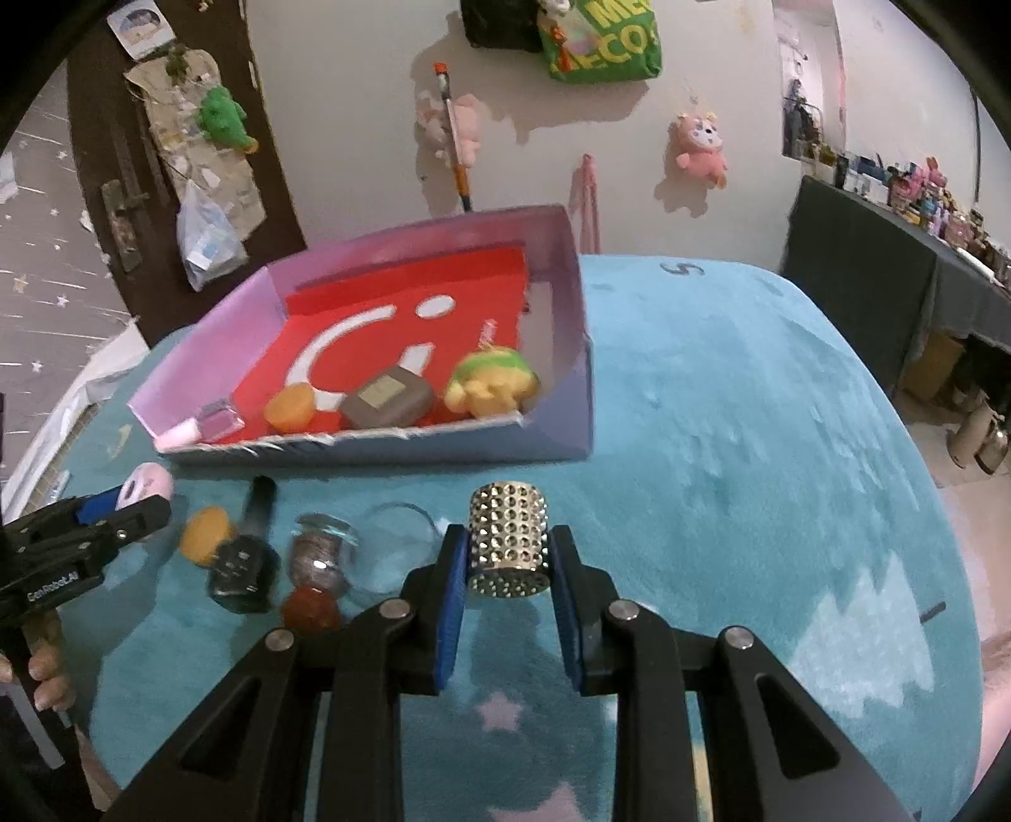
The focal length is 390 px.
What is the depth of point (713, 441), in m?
0.178
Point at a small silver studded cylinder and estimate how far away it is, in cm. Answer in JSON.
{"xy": [507, 512], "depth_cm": 11.7}
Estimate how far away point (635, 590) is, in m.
0.135
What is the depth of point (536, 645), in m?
0.127
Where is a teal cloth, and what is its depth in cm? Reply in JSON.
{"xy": [752, 484], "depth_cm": 15.6}
